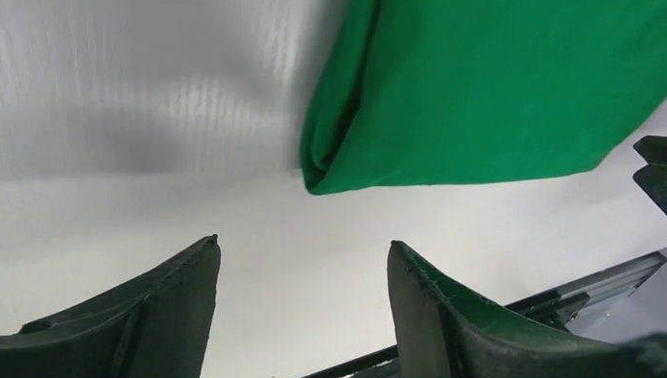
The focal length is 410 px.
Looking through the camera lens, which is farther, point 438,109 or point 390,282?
point 438,109

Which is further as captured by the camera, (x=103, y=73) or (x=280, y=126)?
(x=280, y=126)

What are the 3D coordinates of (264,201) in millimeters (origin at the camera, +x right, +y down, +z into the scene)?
(-32, 6, 192)

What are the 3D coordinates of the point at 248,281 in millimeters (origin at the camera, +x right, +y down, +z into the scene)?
(-47, 51, 226)

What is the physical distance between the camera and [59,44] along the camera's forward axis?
0.12 m

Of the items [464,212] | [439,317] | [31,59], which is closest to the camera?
[439,317]

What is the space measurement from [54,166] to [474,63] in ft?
0.54

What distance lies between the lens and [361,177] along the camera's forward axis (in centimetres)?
18.9

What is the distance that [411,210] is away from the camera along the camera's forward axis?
252mm

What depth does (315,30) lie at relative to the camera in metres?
0.15

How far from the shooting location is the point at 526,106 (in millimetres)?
211

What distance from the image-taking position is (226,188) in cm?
17.7

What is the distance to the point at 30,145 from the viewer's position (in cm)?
13.0

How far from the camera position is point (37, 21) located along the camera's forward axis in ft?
0.36

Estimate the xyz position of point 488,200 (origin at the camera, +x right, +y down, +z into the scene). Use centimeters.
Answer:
(10.7, 0.7, 28.6)

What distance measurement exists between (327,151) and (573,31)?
12.5 cm

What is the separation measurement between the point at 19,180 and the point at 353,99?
122 millimetres

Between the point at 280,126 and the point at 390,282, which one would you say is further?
the point at 280,126

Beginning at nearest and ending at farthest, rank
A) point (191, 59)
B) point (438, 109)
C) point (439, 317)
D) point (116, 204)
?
point (439, 317)
point (191, 59)
point (116, 204)
point (438, 109)

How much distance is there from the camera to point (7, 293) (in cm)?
16.2

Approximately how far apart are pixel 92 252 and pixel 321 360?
22.0 centimetres

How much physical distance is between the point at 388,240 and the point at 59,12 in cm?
20.4

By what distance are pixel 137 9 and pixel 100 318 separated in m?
0.09
